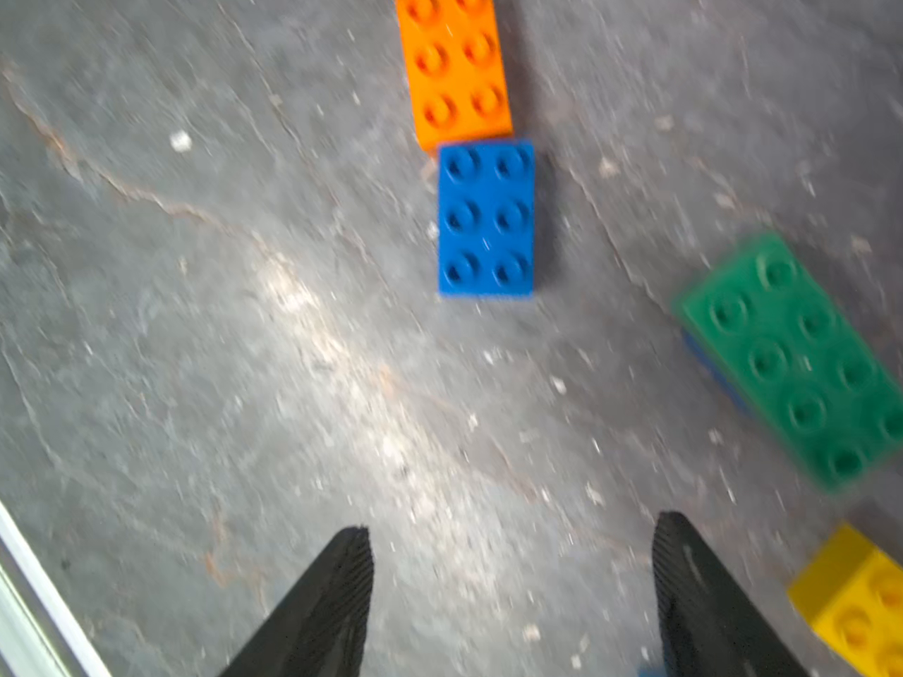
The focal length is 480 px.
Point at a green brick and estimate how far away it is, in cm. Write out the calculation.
Position in the image: (768, 324)
Edges: (749, 404), (849, 325)
Size in pixels = √((849 − 749)² + (404 − 325)²) = 127 px
Physical size ≈ 3.3 cm
Distance = focal length × physical size / size in pixels = 480 × 3.3 / 127 = 12.5 cm
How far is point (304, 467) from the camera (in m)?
0.186
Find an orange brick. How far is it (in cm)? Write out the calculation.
Position in the image: (449, 28)
Edges: (407, 70), (501, 55)
Size in pixels = √((501 − 407)² + (70 − 55)²) = 95 px
Physical size ≈ 3.1 cm
Distance = focal length × physical size / size in pixels = 480 × 3.1 / 95 = 15.7 cm
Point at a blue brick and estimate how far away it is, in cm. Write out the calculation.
Position in the image: (486, 187)
Edges: (438, 218), (533, 218)
Size in pixels = 533 − 438 = 95 px
Physical size ≈ 3.1 cm
Distance = focal length × physical size / size in pixels = 480 × 3.1 / 95 = 15.7 cm
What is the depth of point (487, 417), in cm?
17.9
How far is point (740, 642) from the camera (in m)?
0.060
